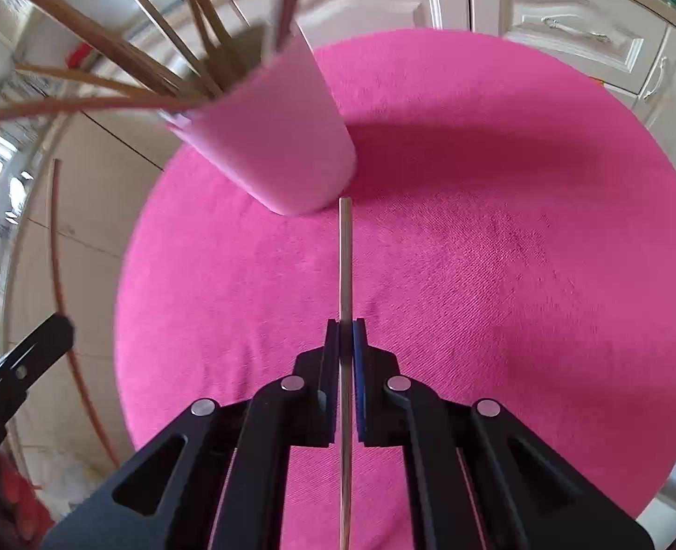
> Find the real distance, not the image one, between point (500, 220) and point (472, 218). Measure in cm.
1.7cm
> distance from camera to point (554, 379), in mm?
114mm
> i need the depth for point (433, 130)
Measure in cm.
17.0cm
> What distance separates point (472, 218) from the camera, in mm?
150mm
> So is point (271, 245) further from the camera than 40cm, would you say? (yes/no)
no
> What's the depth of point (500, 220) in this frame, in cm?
14.4cm
